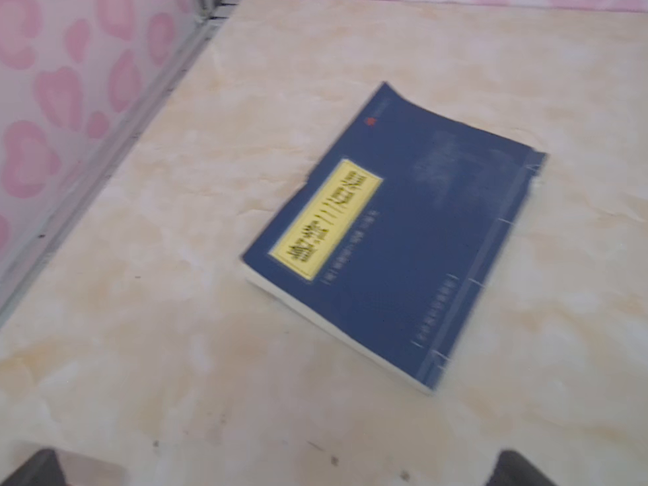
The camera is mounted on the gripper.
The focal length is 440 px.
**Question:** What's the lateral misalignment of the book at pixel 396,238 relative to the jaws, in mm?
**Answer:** Maybe 81 millimetres to the right.

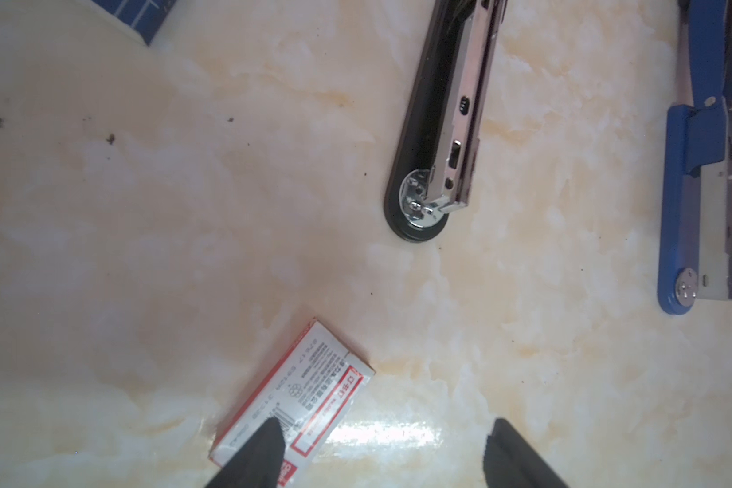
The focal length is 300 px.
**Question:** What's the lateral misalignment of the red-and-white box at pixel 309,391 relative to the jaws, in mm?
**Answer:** Maybe 34 millimetres to the left.

